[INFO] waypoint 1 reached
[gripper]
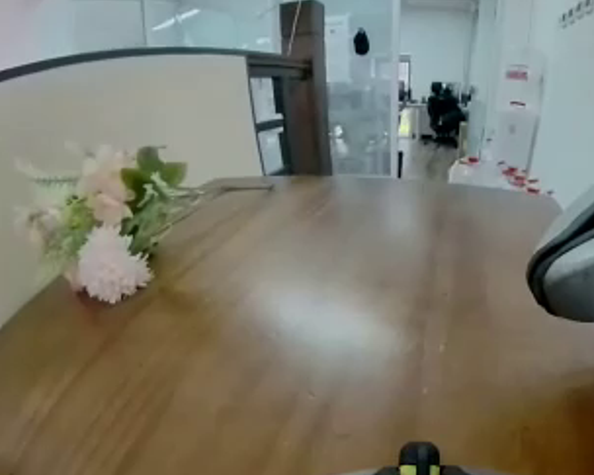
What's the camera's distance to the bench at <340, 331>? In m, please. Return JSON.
{"value_m": 0.17}
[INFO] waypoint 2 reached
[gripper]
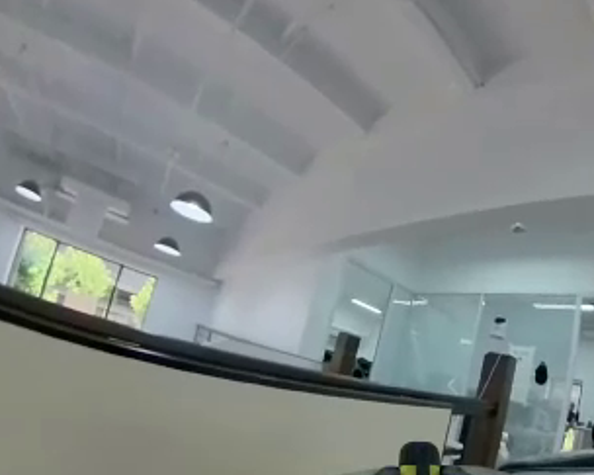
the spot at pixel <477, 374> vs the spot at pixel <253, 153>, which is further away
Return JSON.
{"value": "spot at pixel <253, 153>"}
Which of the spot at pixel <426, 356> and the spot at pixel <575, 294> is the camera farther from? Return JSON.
{"value": "spot at pixel <426, 356>"}
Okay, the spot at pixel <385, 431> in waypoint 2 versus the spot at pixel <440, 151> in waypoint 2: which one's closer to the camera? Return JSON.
{"value": "spot at pixel <385, 431> in waypoint 2"}
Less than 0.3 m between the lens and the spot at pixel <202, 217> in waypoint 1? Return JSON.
{"value": false}
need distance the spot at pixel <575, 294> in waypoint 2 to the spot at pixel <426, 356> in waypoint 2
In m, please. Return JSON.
{"value_m": 2.11}
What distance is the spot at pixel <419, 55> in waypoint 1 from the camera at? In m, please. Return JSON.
{"value_m": 4.46}
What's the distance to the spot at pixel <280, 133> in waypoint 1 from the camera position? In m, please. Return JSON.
{"value_m": 1.21}
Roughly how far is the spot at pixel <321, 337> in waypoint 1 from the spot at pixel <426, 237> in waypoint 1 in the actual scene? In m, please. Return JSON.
{"value_m": 0.15}
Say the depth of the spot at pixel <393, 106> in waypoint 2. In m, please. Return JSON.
{"value_m": 3.23}
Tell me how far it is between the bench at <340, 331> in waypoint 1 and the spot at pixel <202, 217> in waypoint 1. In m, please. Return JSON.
{"value_m": 0.30}
